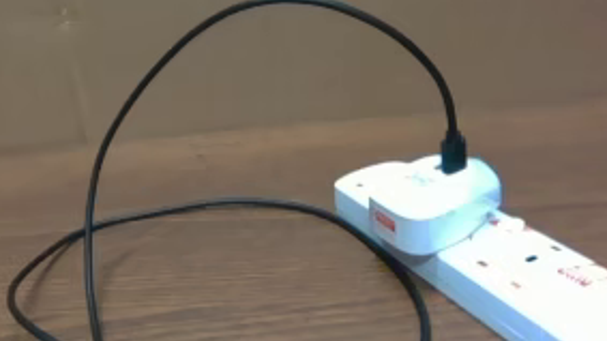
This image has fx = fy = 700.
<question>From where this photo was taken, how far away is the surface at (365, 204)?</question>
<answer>44.8 cm</answer>
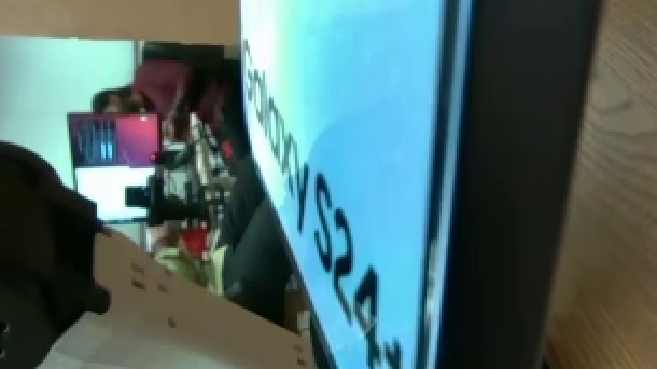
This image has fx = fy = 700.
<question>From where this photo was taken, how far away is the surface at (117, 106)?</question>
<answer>380.1 cm</answer>
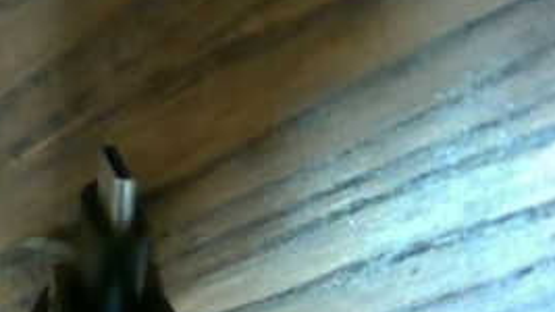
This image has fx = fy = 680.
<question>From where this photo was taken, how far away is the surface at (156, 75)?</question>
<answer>7.9 cm</answer>
